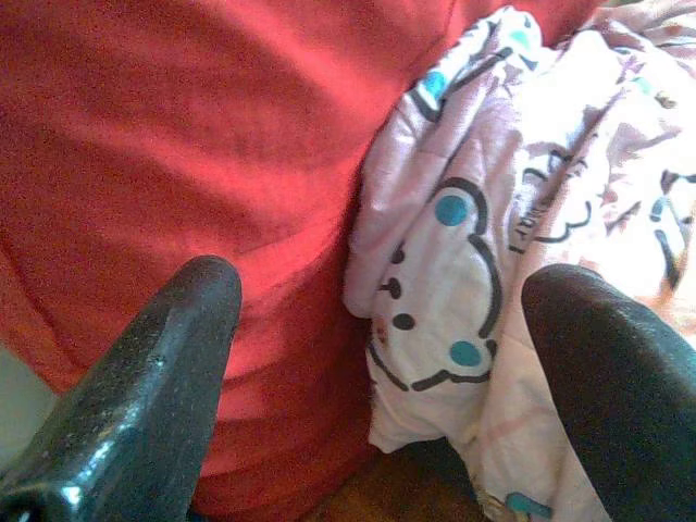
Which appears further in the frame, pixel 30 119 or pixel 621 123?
pixel 621 123

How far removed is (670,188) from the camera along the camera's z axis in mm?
420

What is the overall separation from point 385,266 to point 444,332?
84 mm

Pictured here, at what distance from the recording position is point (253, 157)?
0.753ft

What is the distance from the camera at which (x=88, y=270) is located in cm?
21.9

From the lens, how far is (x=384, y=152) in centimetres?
39.0

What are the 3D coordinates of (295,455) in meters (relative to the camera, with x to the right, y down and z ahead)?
(-0.064, 0.240, 0.537)

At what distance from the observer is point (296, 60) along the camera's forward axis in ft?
0.650

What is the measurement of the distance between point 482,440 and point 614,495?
15.07 inches

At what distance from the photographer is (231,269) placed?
0.098m

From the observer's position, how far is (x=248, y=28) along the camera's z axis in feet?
0.548

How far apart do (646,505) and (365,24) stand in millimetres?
227

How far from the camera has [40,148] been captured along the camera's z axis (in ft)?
0.522

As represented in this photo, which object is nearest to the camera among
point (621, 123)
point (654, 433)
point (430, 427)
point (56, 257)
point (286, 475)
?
point (654, 433)

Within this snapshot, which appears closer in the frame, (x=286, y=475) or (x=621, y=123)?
(x=621, y=123)

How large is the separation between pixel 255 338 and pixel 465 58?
313 mm

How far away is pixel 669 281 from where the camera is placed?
0.341m

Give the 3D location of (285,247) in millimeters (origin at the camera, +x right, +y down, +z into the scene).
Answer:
(-47, -9, 333)

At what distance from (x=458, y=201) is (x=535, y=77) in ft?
0.465

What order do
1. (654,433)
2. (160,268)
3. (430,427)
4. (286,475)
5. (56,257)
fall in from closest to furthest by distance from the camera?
(654,433) → (56,257) → (160,268) → (430,427) → (286,475)

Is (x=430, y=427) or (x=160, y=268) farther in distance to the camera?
(x=430, y=427)

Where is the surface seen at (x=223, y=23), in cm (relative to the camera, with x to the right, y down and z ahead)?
(-4.5, -8.5, 15.8)

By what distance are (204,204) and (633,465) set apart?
207mm
